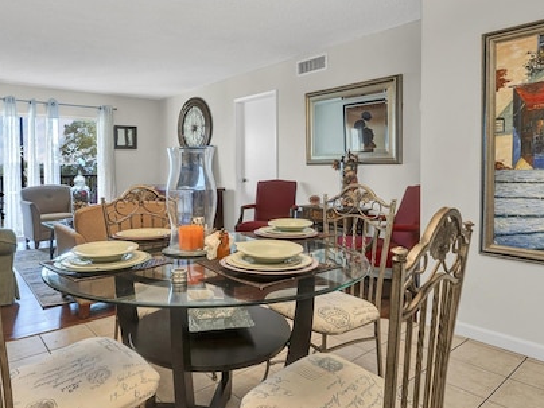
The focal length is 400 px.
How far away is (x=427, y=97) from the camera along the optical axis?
9.09 feet

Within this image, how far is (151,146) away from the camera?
22.7 ft

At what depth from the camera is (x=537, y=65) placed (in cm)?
232

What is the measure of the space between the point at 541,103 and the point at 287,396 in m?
2.12

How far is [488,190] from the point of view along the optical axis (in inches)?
100.0

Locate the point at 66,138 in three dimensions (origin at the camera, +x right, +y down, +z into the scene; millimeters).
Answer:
(-3392, -1087, 6154)

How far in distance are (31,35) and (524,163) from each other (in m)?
4.03

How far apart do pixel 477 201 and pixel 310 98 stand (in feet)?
7.48

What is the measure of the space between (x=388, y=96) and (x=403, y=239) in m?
1.35

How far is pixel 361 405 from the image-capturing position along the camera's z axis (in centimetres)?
116

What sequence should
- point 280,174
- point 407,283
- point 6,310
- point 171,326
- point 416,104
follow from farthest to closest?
point 280,174 → point 416,104 → point 6,310 → point 171,326 → point 407,283

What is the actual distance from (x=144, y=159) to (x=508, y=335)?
5.82m

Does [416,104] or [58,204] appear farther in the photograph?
[58,204]

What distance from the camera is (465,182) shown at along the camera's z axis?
104 inches

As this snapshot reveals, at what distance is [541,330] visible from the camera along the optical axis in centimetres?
246

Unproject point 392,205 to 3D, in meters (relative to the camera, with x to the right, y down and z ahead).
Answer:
(0.59, 0.00, 2.08)

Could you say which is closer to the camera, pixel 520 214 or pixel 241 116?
pixel 520 214

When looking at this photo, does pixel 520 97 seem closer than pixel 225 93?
Yes

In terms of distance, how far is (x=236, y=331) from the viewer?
5.68 feet

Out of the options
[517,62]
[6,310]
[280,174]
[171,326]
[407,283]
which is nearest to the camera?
[407,283]

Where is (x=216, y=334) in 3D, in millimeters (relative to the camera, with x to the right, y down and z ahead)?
(-244, 545, 1703)

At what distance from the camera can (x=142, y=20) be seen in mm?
3223

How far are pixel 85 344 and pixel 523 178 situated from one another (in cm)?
239
